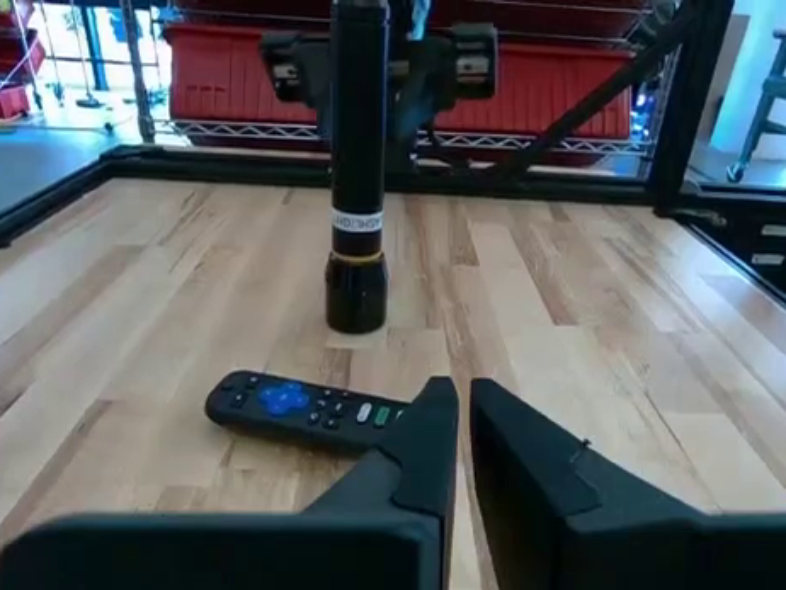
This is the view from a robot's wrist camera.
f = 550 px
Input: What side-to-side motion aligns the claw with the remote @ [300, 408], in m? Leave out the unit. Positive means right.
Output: -0.079
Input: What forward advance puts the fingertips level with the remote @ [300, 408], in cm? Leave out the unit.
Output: 19.1
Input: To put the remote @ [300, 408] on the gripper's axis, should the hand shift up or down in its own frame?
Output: down
